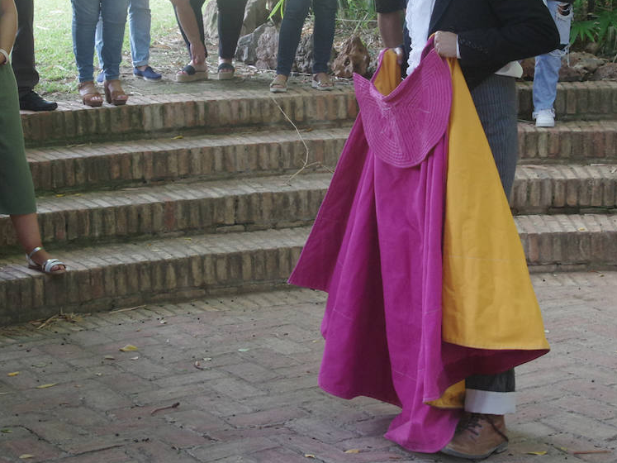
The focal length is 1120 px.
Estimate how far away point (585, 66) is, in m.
7.090
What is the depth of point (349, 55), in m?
7.277
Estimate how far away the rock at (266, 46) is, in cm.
782.0
